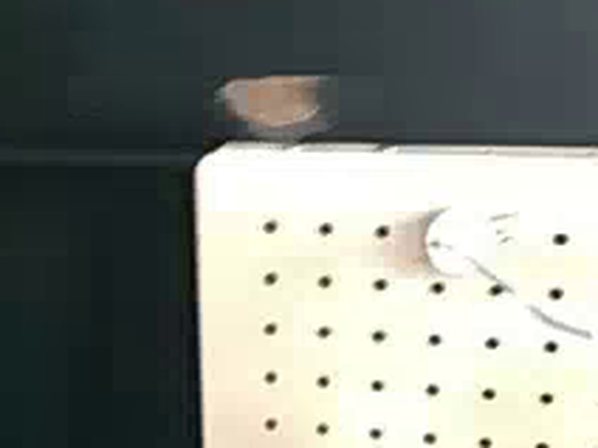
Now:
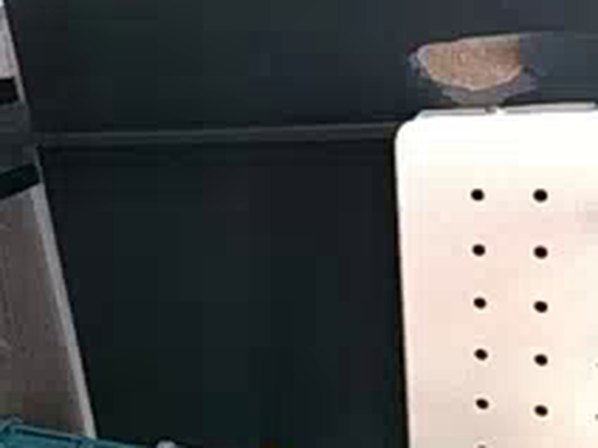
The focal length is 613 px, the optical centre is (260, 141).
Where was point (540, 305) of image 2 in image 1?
[323, 331]
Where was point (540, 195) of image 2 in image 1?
[325, 229]
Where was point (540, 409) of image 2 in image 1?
[321, 428]
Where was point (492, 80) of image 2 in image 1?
[292, 117]
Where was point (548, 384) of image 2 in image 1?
[329, 405]
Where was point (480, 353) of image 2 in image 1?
[270, 376]
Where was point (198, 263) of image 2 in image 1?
[7, 285]
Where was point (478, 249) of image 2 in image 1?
[270, 278]
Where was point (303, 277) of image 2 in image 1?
[113, 301]
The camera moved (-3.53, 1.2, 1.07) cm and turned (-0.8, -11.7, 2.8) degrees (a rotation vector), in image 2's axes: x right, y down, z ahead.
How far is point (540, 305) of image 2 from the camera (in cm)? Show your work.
Match in image 1: (323, 331)
Lens distortion: small
Corrected for the turn = (323, 331) rotated by (0.8, 11.7, -2.8) degrees = (463, 323)
Disparity in x = 463 - 540 = -77 px
Pixels from centre = 463 - 260 = 203 px
Depth = (focal length * move right - pixels from centre * move ahead) / disparity = (613 * (-3.53) - 203 * 1.07) / (-77) = (-2163.89 - 217.21) / (-77) = -2381.1 / (-77) = 30.9 cm
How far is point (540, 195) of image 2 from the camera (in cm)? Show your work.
Match in image 1: (325, 229)
Lens distortion: small
Corrected for the turn = (325, 229) rotated by (0.8, 11.7, -2.8) degrees = (460, 217)
Disparity in x = 460 - 540 = -80 px
Pixels from centre = 460 - 260 = 200 px
Depth = (focal length * move right - pixels from centre * move ahead) / disparity = (613 * (-3.53) - 200 * 1.07) / (-80) = (-2163.89 - 214) / (-80) = -2377.89 / (-80) = 29.7 cm
